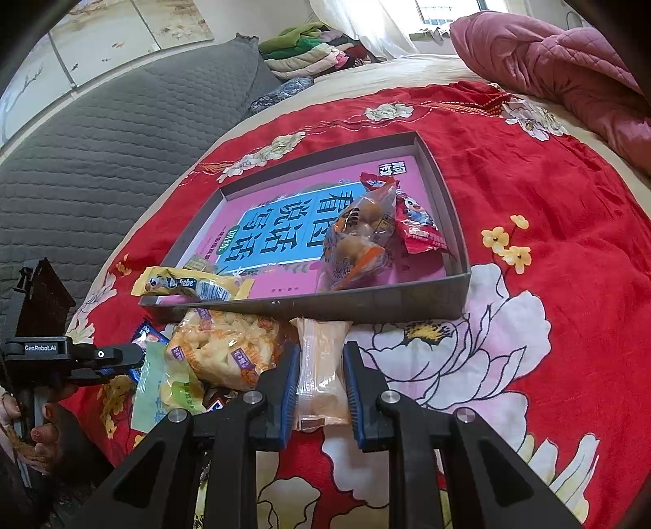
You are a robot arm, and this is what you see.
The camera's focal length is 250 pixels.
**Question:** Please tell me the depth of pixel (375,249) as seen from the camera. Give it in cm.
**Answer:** 13.1 cm.

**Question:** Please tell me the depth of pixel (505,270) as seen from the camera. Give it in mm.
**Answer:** 132 mm.

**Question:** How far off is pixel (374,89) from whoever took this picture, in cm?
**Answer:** 56.0 cm.

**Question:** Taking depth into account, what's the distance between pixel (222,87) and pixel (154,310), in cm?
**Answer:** 127.9 cm.

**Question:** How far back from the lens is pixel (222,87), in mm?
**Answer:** 895 mm.

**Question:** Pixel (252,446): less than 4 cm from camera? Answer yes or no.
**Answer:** No.

